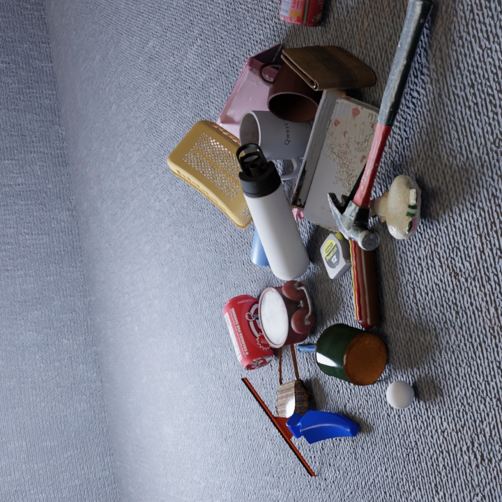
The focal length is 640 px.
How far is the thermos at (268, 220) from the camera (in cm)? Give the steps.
Edge pixels: (246, 143), (296, 279)
Physical span across the line of sight ≈ 24.3 cm
Span in the image = √((296 - 246)² + (279 - 143)²) = 145 px
Distance = focal length × physical span / span in the image = 640 × 24.3 / 145 = 107.3 cm
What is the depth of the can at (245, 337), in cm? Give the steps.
Edge pixels: (236, 296), (259, 367)
Physical span across the line of sight ≈ 15.2 cm
Span in the image = √((259 - 236)² + (367 - 296)²) = 75 px
Distance = focal length × physical span / span in the image = 640 × 15.2 / 75 = 129.7 cm
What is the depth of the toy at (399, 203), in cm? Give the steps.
Edge pixels: (372, 216), (412, 177)
Physical span across the line of sight ≈ 7.5 cm
Span in the image = √((412 - 372)² + (216 - 177)²) = 56 px
Distance = focal length × physical span / span in the image = 640 × 7.5 / 56 = 85.7 cm
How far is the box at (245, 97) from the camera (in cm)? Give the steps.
Edge pixels: (278, 43), (232, 134)
Physical span across the line of sight ≈ 19.1 cm
Span in the image = √((278 - 232)² + (134 - 43)²) = 102 px
Distance = focal length × physical span / span in the image = 640 × 19.1 / 102 = 119.8 cm
